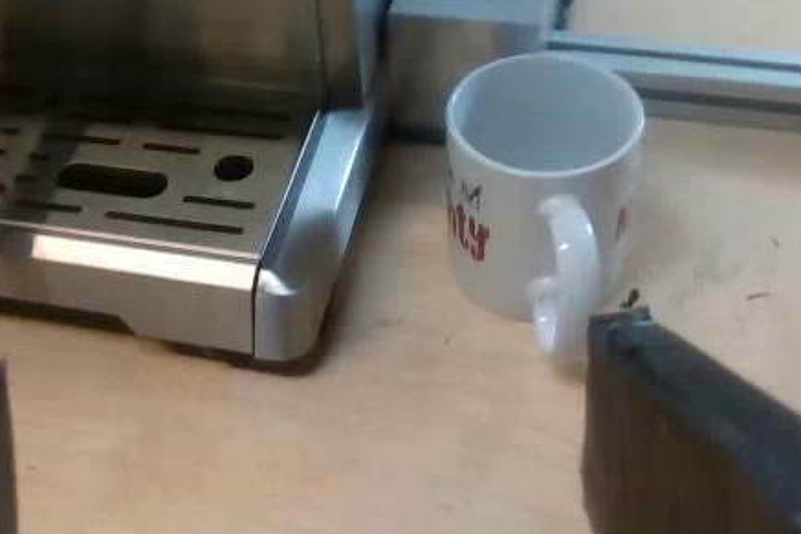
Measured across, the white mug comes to eight centimetres.
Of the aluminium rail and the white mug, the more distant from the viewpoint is the aluminium rail.
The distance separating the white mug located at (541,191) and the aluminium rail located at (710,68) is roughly nineteen centimetres.
